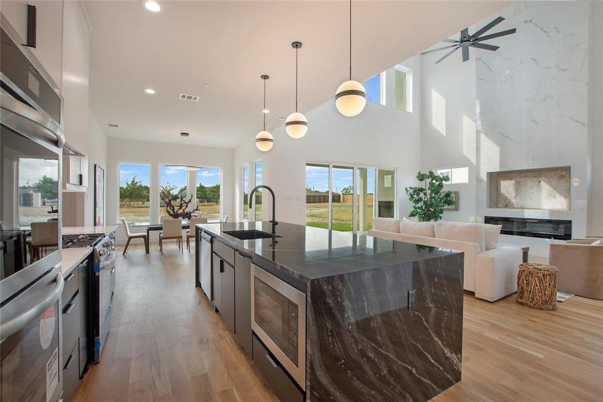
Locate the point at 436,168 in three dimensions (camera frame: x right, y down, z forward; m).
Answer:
(4.09, -0.98, 8.58)

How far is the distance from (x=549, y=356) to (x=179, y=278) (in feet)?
13.7

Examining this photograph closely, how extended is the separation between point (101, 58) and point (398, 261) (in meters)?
3.72

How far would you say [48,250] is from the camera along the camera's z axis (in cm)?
107

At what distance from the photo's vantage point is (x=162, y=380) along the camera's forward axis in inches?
73.0

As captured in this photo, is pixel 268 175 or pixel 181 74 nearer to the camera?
pixel 181 74

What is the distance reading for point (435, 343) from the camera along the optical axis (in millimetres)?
1665

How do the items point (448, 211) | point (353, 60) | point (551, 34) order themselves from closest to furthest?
point (353, 60), point (551, 34), point (448, 211)

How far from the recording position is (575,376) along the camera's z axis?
1895mm

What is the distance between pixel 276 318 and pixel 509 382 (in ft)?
5.27

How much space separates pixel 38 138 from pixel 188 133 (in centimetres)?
629

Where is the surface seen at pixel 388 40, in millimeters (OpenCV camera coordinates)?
(862, -1587, 2811)

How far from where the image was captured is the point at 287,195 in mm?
6688

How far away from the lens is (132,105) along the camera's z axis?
4758 mm

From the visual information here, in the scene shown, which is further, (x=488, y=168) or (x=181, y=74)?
(x=488, y=168)

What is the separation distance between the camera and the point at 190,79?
3721 mm

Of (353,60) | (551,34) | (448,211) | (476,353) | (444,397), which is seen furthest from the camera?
(448,211)

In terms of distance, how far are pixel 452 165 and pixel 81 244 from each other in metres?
8.53

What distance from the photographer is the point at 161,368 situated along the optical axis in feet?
6.49

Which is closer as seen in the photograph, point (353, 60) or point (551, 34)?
point (353, 60)

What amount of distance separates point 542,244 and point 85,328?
779 centimetres

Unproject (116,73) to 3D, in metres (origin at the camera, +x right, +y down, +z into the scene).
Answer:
(-2.30, -1.59, 3.54)

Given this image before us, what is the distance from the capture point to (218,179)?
28.7 ft
